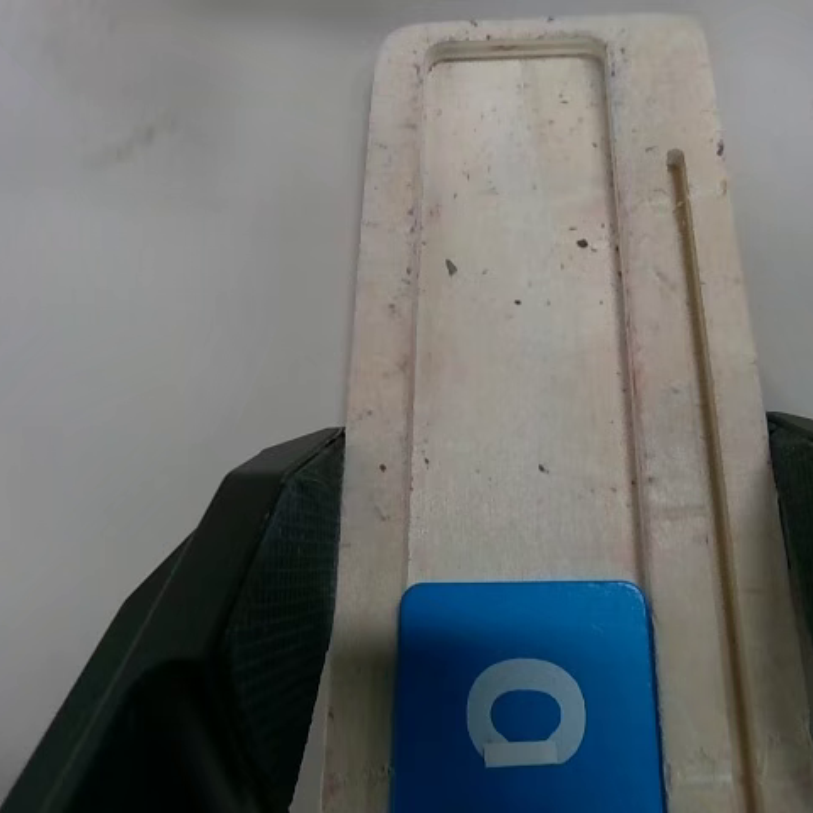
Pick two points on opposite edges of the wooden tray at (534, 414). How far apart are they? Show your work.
True size ~ 6.1 cm
Endpoints: (349, 414), (761, 414)
Size in the image = 761 - 349 = 412 px
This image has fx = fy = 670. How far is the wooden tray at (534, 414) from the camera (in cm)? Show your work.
Depth = focal length * true size / size in the image = 670 * 6.1 / 412 = 9.9 cm
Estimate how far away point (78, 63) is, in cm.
13.5
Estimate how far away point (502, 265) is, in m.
0.111
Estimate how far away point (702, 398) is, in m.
0.100
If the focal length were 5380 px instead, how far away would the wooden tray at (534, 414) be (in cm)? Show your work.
Depth = focal length * true size / size in the image = 5380 * 6.1 / 412 = 79.7 cm
